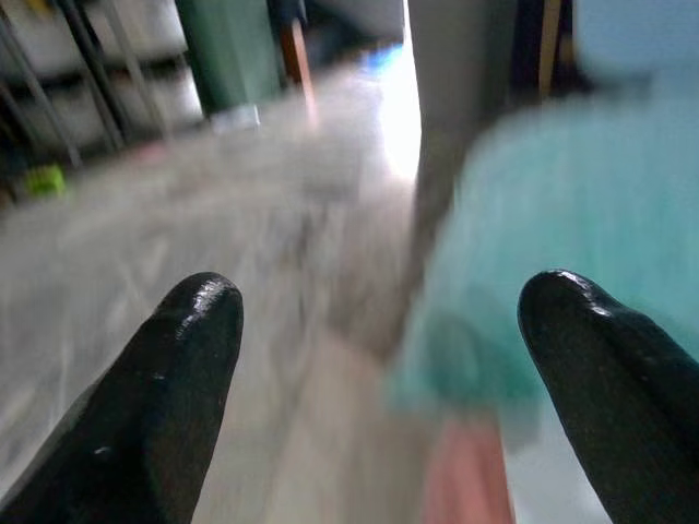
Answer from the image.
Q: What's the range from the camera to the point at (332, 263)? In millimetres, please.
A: 971 mm
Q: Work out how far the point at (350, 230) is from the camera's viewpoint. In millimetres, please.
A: 1073 mm
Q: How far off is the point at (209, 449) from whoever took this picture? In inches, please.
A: 3.1 in
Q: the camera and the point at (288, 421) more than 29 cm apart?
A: Yes
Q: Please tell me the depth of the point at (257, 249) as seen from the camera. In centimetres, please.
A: 105.8 cm
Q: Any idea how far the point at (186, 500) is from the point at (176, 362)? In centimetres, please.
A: 2.3 cm
